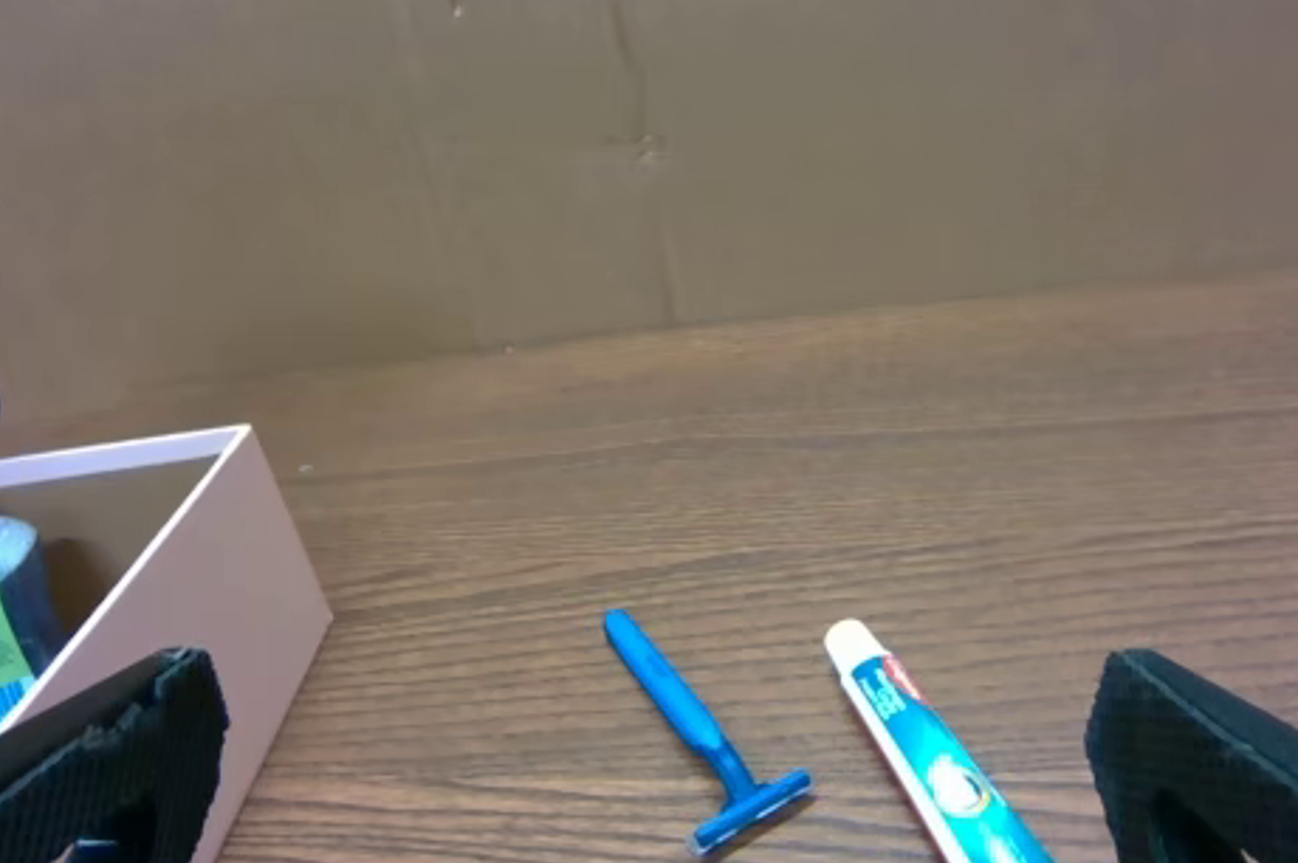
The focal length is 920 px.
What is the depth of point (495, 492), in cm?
49.3
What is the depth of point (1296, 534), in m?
0.358
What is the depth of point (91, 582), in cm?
37.8
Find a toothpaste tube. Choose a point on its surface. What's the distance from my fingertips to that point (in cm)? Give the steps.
Where the fingertips would meet: pixel (641, 704), depth: about 9.5 cm
Toothpaste tube: pixel (969, 839), depth: about 25.0 cm
Forward = object depth - fingertip depth = 25.0 - 9.5 = 15.5 cm
Right of the fingertips: about 9.0 cm
Down from the fingertips: about 9.5 cm
Total distance = sqrt(forward^2 + right^2 + down^2) = sqrt(15.5^2 + 9.0^2 + 9.5^2) = 20.3 cm
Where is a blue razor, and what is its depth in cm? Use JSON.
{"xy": [754, 799], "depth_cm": 28.3}
